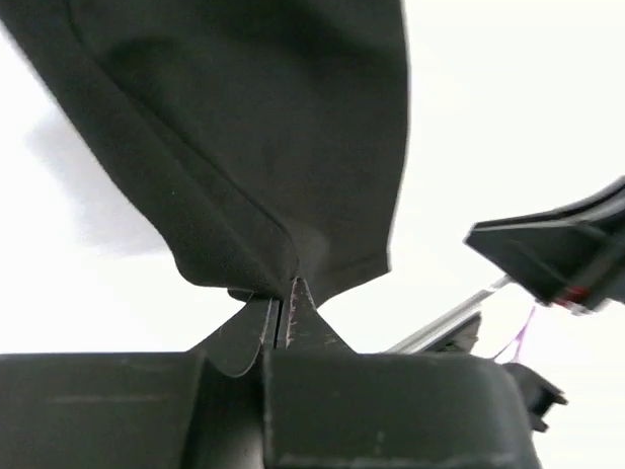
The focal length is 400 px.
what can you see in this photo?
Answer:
a piece of fabric, gripper jaws, a white surface, a metallic rod and some dark objects at the right
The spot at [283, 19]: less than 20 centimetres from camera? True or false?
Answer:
false
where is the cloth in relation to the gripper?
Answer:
one end of the cloth is pinched between the gripper's jaws.
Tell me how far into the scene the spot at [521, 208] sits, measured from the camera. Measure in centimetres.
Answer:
58.2 centimetres
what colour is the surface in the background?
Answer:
white
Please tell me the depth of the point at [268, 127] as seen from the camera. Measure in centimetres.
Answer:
26.3 centimetres
